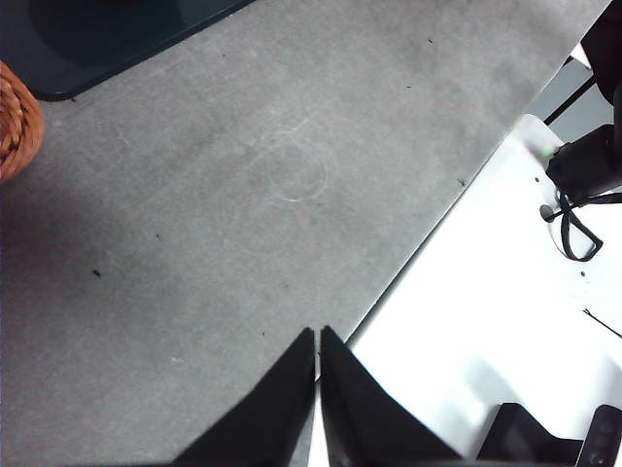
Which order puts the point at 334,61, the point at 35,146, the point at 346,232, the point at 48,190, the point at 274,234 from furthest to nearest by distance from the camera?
the point at 334,61 → the point at 346,232 → the point at 274,234 → the point at 48,190 → the point at 35,146

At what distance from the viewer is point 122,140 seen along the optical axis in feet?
1.007

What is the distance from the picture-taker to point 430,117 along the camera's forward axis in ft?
1.428

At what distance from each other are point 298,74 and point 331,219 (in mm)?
134

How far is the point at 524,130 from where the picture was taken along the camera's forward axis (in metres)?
0.485

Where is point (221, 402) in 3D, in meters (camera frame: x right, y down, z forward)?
(-0.062, 0.107, 0.281)

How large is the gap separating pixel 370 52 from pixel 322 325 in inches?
10.65

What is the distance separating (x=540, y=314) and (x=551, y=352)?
0.112ft

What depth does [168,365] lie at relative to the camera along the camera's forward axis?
0.905 ft

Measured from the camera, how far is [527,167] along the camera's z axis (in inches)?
18.37

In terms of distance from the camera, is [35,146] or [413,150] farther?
[413,150]

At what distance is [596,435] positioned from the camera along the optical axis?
0.318 m

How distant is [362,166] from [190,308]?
0.617 ft

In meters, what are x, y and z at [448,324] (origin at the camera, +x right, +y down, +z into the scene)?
(0.108, 0.075, 0.367)

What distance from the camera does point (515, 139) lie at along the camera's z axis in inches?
18.69

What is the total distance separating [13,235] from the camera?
26.3 centimetres

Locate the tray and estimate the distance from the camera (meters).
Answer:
[86, 49], 0.313 meters

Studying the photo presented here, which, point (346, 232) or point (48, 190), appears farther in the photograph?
point (346, 232)
